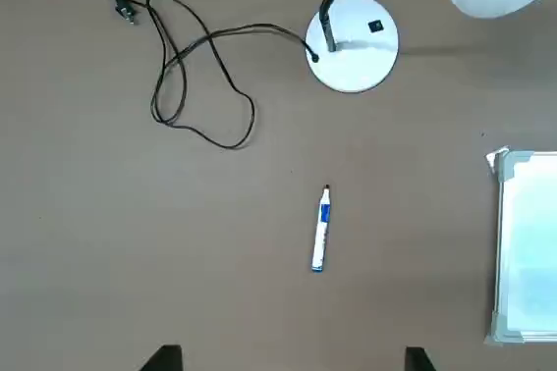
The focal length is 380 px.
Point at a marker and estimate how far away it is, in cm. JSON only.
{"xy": [319, 231], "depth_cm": 59.4}
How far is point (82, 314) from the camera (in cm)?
62.8
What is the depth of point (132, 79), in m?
0.597
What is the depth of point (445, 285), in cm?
60.3
